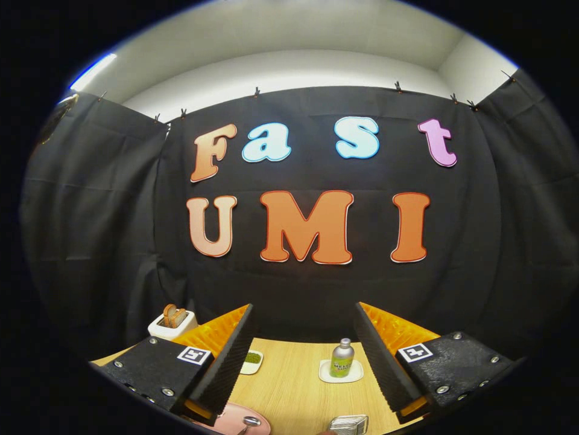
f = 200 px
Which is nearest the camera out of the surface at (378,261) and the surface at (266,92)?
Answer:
The surface at (378,261).
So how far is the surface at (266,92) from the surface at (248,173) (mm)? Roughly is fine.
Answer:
549 millimetres.
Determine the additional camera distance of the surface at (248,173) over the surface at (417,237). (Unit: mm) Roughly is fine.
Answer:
176 millimetres.
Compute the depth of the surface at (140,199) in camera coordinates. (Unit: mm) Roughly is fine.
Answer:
862 millimetres.
